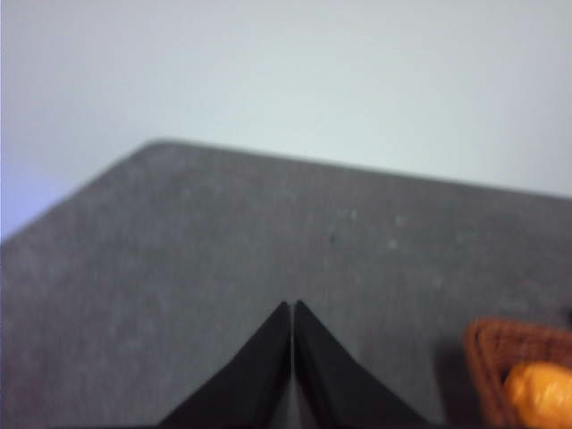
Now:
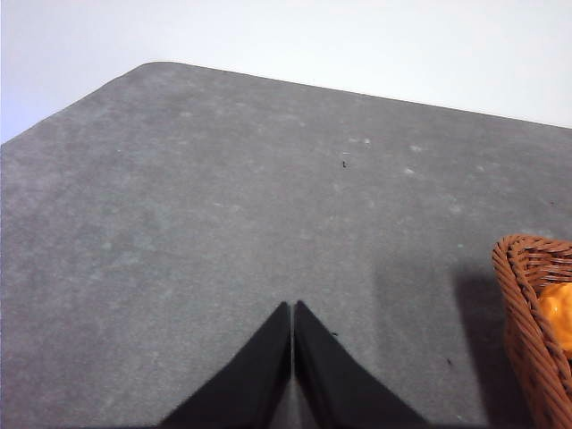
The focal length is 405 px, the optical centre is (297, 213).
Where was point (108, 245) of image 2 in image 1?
[113, 329]
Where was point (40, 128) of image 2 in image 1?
[52, 212]
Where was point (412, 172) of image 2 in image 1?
[396, 245]
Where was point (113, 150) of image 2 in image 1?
[119, 233]
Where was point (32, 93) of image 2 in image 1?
[41, 169]
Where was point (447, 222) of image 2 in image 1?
[428, 295]
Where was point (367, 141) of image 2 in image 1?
[354, 214]
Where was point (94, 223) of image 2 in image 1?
[101, 308]
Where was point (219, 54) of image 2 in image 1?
[217, 133]
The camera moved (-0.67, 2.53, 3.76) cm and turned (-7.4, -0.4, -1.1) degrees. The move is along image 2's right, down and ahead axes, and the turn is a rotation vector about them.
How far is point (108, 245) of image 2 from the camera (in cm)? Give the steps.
Match in image 1: (113, 329)
Lens distortion: small
With the camera's turn undone = (113, 329) rotated by (7.4, 0.4, 1.1) degrees = (120, 270)
Disparity in y = 270 - 245 = 25 px
Pixels from centre = 270 - 213 = 57 px
Depth = (focal length * move down - pixels from centre * move ahead) / disparity = (405 * 2.53 - 57 * 3.76) / 25 = (1024.65 - 214.32) / 25 = 810.33 / 25 = 32.4 cm
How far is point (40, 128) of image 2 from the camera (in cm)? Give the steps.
Match in image 1: (52, 212)
Lens distortion: small
With the camera's turn undone = (52, 212) rotated by (7.4, 0.4, 1.1) degrees = (54, 155)
Disparity in y = 155 - 128 = 27 px
Pixels from centre = 155 - 213 = -58 px
Depth = (focal length * move down - pixels from centre * move ahead) / disparity = (405 * 2.53 - (-58) * 3.76) / 27 = (1024.65 - (-218.08)) / 27 = 1242.73 / 27 = 46.0 cm
